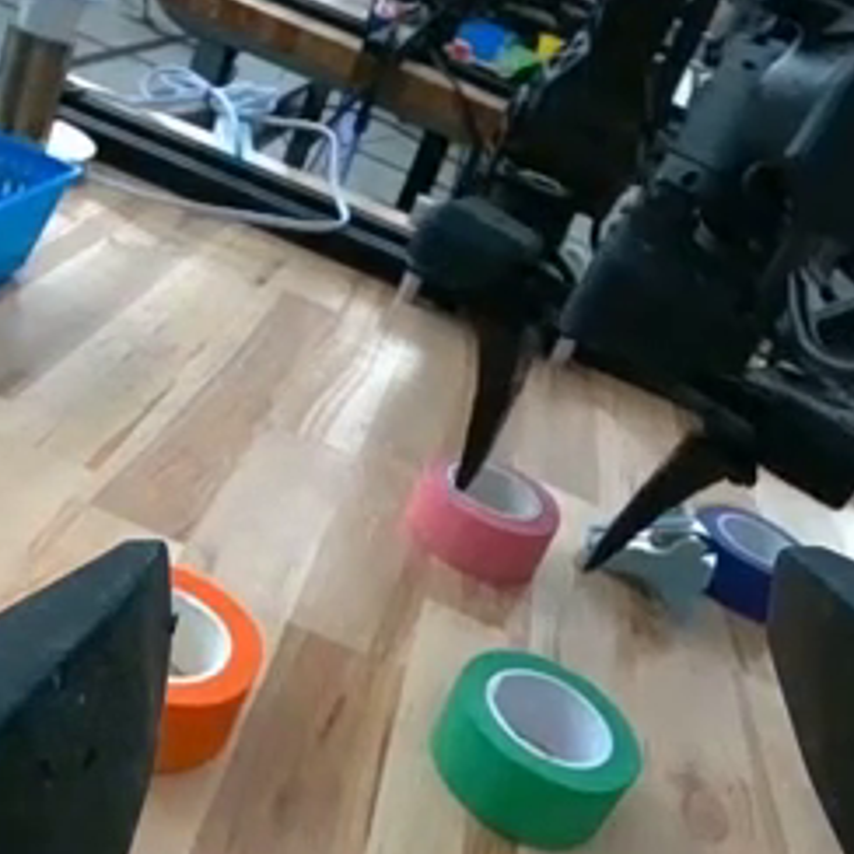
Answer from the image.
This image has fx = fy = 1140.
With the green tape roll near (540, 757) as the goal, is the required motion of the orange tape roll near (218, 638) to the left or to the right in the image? Right.
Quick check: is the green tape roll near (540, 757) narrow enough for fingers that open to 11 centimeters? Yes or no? Yes.
